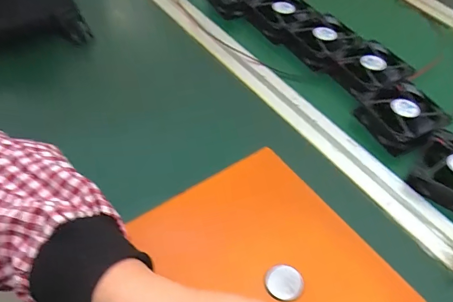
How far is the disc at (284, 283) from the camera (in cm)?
28.6
